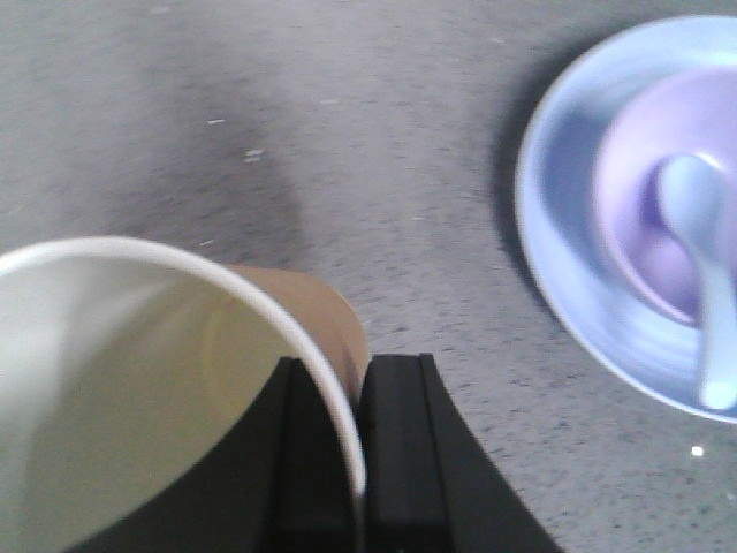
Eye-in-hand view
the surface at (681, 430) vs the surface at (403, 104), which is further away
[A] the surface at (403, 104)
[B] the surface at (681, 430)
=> [A]
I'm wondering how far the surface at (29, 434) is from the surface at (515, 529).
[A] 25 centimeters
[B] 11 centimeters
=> [B]
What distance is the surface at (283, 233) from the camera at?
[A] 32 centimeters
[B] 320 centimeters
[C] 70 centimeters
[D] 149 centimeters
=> [A]
